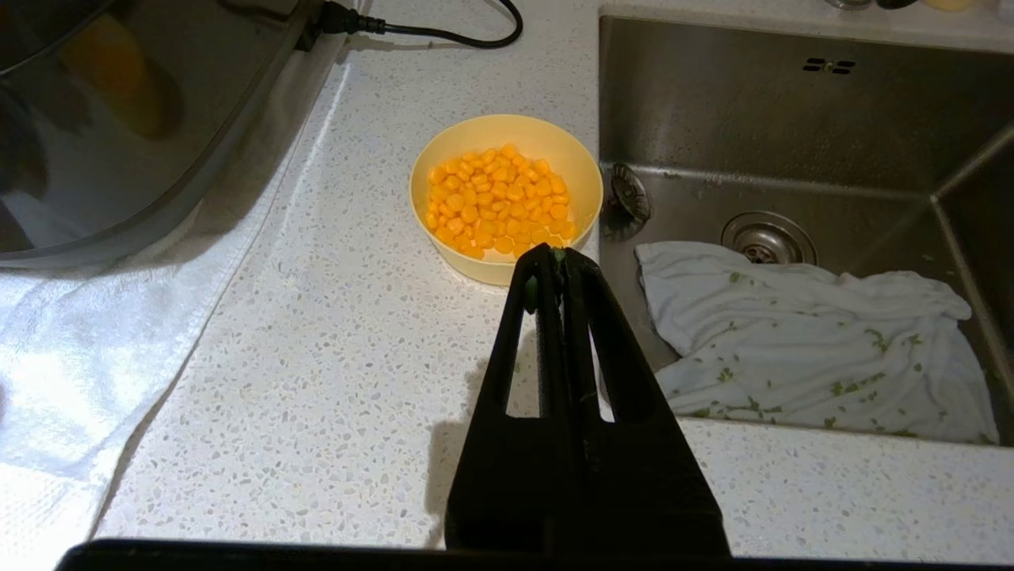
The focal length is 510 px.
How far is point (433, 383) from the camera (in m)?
0.330
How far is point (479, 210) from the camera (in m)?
0.334
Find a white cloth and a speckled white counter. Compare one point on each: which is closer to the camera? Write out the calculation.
White cloth: at (809, 341), depth ≈ 54.1 cm
Speckled white counter: at (341, 381), depth ≈ 32.9 cm
Depths: 32.9 < 54.1
Closer: speckled white counter
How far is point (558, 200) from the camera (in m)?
0.341
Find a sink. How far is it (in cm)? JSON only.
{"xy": [793, 103], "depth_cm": 56.0}
